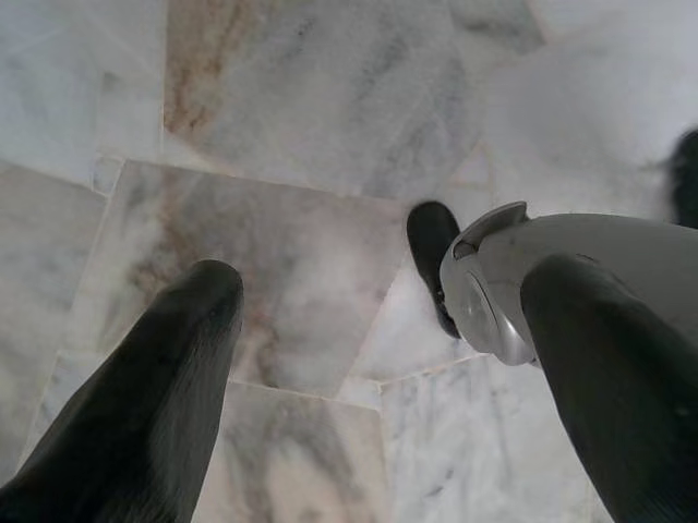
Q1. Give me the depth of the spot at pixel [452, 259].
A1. approximately 292 mm

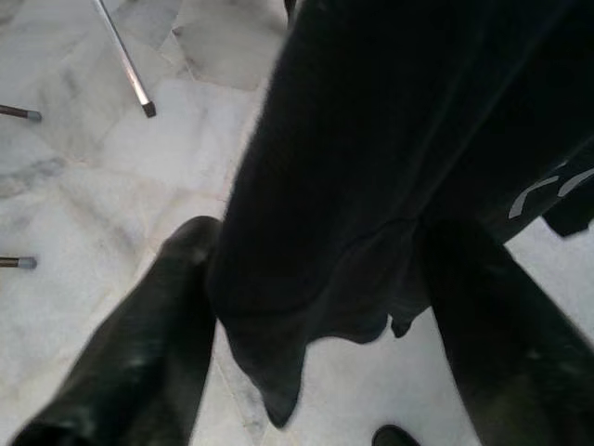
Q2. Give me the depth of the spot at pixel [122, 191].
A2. approximately 843 mm

